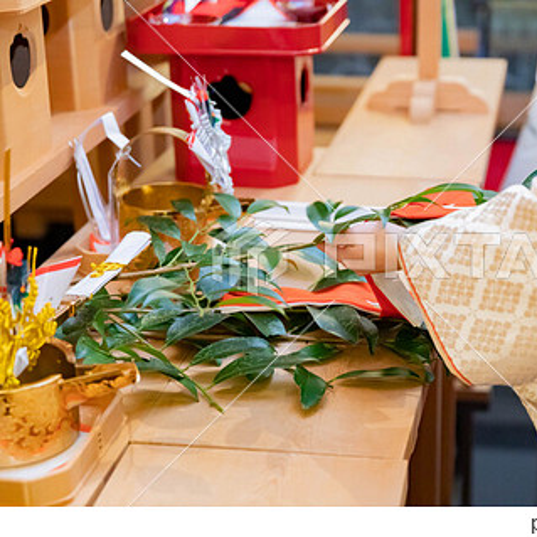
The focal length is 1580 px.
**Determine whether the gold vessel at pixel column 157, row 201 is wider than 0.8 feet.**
No

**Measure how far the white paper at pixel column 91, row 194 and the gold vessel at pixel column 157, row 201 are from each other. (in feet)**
0.5 feet

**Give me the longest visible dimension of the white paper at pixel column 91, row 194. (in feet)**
0.6 feet

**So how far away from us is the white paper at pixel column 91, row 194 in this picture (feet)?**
8.7 feet

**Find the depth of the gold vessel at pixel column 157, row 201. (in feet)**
9.1 feet

